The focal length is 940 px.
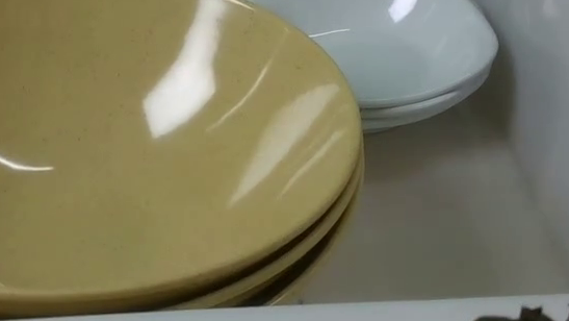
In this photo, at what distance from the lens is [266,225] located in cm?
35.6

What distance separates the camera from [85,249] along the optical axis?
396mm

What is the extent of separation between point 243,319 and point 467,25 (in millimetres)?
330

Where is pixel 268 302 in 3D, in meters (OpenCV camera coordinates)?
(-0.005, 0.046, 0.307)

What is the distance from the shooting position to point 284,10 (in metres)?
0.540

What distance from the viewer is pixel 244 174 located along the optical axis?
1.298 ft

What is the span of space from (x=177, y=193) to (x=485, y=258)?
0.473 feet

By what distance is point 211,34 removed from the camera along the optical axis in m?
0.431

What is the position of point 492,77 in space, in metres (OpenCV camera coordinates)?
(0.114, -0.046, 0.533)

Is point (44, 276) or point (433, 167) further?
point (433, 167)

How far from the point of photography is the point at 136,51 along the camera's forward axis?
437mm

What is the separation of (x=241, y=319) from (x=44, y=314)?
0.071 meters

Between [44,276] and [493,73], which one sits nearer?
[44,276]

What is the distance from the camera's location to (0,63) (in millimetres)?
425

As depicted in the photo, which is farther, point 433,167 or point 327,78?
point 433,167

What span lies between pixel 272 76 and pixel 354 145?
7.9 centimetres

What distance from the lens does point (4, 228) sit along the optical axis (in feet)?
1.302

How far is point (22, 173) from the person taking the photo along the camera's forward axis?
418 mm

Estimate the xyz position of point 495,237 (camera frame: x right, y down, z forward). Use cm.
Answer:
(9.8, 3.6, 45.1)

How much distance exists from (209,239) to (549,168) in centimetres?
17.9

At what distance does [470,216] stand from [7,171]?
22.0 cm
